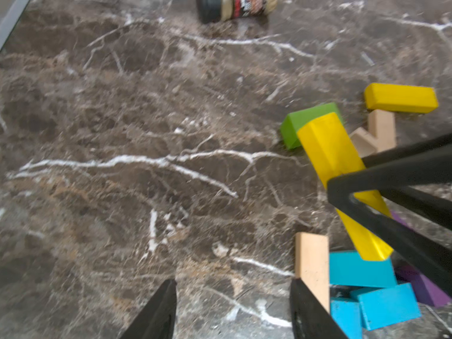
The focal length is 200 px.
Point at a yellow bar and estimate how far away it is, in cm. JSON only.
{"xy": [386, 97], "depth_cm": 26.0}
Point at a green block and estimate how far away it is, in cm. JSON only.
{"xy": [297, 119], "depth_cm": 22.0}
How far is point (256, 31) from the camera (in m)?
0.288
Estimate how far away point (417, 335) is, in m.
0.202
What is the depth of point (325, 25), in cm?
30.5
